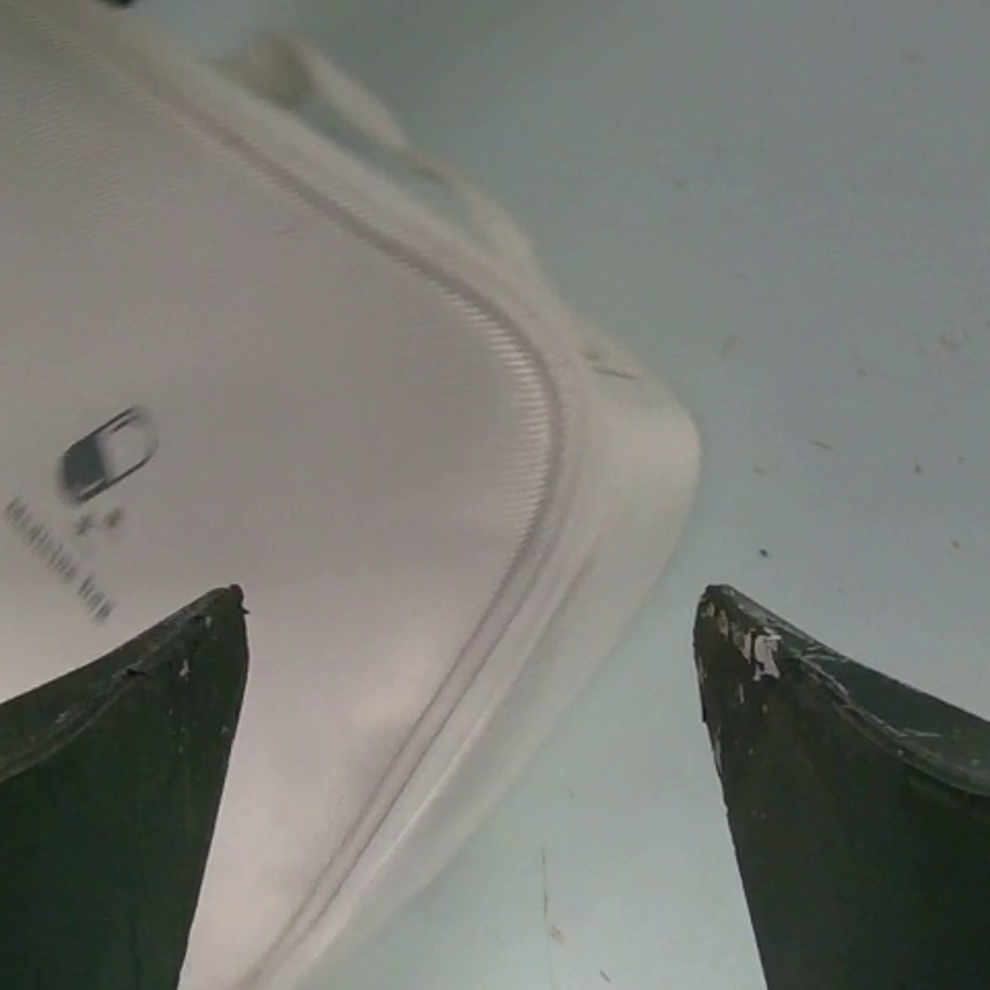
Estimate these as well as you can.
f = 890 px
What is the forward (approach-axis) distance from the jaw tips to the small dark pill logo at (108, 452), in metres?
0.083
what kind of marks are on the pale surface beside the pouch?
it has small brownish specks and a few thin scratch-like marks scattered over it.
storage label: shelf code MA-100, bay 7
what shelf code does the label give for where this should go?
MA-100
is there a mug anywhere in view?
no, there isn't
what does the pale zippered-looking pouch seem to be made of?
fabric, by the look of it
